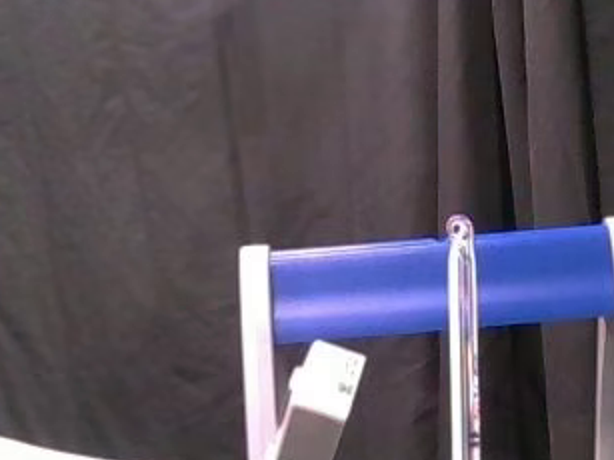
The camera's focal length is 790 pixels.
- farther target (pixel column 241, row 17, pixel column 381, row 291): pixel column 241, row 17
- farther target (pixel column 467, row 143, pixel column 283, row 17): pixel column 283, row 17
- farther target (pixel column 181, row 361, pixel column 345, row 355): pixel column 181, row 361
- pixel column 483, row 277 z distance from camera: 57.5 cm
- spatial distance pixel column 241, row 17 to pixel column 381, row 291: 83.8 cm
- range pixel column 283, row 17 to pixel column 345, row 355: 103.1 cm
